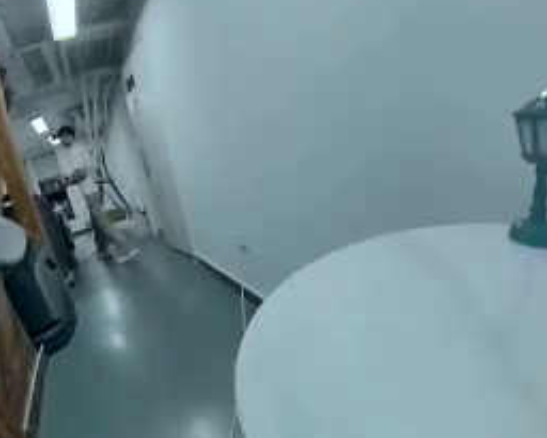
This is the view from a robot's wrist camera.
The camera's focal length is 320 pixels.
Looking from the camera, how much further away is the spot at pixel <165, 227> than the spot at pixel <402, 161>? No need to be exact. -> 9 feet
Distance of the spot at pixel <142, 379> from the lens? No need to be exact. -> 5 feet
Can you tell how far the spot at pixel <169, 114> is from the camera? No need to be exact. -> 8 feet
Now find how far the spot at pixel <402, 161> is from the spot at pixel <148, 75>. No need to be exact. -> 9 feet
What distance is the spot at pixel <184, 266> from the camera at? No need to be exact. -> 10 feet
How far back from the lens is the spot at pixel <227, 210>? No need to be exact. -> 6 feet
